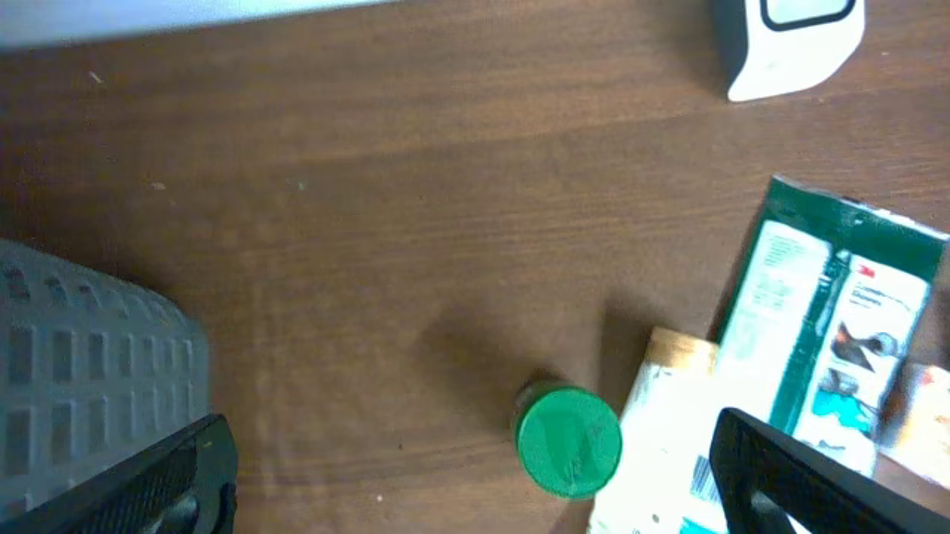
Would the hand remain short of the grey basket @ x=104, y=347 following a 0.066 m forward move along its axis?
Answer:
yes
Along the gripper's pointing direction, would the round green-lidded container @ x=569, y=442 lie beyond a 0.1 m advance?
Answer:
yes
gripper cam: up or down to line up with the round green-lidded container?
Answer:
down
Identify whether the round green-lidded container is left or right of the gripper in the image.
Answer:
right
How far do I need to slide sideways to line up with the grey basket, in m? Use signs: + is right.
Answer:
-0.199
